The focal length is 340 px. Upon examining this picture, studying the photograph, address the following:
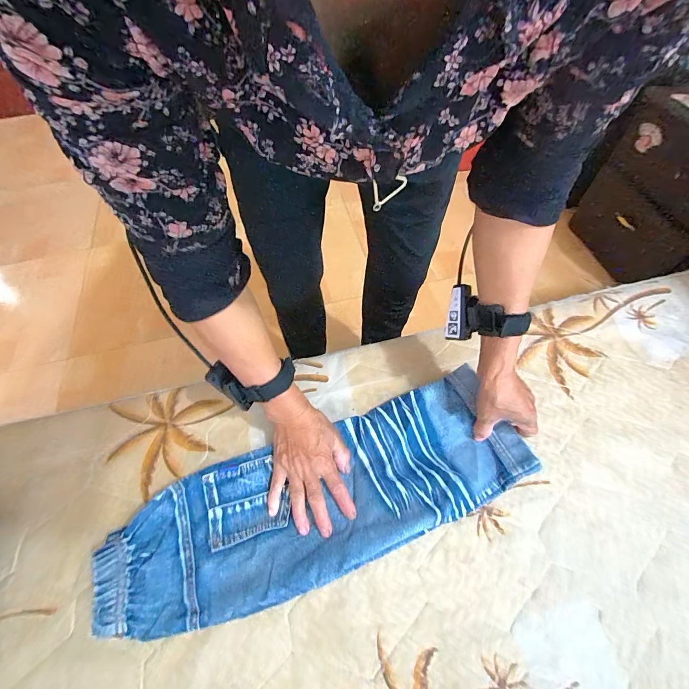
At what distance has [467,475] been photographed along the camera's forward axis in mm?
428

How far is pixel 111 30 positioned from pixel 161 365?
1.092m

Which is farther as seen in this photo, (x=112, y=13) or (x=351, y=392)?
(x=351, y=392)

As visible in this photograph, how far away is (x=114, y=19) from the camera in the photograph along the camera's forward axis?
0.141 metres

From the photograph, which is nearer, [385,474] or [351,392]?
[385,474]

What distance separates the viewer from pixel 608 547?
406mm

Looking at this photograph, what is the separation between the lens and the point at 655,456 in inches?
18.12

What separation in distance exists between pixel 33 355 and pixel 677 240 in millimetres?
2174

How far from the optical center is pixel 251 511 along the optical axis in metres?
0.421

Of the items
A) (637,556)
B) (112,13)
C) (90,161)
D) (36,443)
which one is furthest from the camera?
(36,443)

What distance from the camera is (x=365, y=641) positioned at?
1.199 ft

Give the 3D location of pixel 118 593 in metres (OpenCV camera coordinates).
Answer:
(-0.234, 0.258, 0.351)

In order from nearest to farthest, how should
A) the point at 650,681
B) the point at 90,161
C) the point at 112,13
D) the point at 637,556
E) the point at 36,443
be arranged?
the point at 112,13 < the point at 90,161 < the point at 650,681 < the point at 637,556 < the point at 36,443

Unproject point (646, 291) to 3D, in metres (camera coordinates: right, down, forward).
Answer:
(0.533, -0.093, 0.599)

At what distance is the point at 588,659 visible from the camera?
1.167ft

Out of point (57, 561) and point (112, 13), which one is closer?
point (112, 13)

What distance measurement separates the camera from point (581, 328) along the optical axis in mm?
561

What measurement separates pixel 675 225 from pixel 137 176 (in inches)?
62.09

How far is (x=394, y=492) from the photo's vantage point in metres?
0.420

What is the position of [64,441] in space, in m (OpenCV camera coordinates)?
(-0.396, 0.137, 0.480)

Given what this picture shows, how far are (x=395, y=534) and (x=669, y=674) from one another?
30.7 cm

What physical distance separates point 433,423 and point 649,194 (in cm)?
135.5

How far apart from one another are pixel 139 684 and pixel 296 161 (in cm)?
52.7
